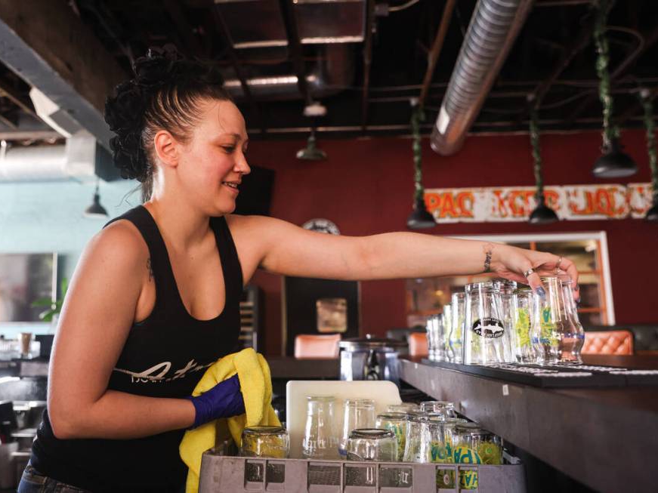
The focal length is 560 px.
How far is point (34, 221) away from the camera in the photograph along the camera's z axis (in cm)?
727

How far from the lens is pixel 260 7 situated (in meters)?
3.79

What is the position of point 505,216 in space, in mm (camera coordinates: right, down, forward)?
(2127, -364, 6795)

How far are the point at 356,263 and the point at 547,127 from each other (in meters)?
6.38

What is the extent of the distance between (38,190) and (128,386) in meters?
7.33

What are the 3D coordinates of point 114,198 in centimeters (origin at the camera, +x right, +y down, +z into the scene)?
(-282, -63, 729)

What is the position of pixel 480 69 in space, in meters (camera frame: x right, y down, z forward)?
(1.09, -1.27, 4.05)

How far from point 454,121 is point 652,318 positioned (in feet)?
11.5

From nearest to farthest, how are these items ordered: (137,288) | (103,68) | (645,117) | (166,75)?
(137,288)
(166,75)
(103,68)
(645,117)

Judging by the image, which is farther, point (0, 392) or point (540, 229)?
point (540, 229)

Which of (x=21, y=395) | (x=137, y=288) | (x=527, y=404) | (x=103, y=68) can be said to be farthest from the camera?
(x=103, y=68)

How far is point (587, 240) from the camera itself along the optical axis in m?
6.90

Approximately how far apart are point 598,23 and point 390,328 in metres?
3.76

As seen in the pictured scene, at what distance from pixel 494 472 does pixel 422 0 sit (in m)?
5.08

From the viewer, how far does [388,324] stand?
661 centimetres

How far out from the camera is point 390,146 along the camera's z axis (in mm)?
7070

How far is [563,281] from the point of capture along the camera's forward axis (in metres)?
1.15

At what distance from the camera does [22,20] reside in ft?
11.1

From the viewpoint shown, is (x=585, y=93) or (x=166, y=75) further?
(x=585, y=93)

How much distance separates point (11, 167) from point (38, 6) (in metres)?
3.73

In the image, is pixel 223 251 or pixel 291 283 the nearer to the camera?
pixel 223 251

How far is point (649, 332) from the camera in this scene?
16.1ft

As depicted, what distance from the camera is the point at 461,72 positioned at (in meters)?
4.27
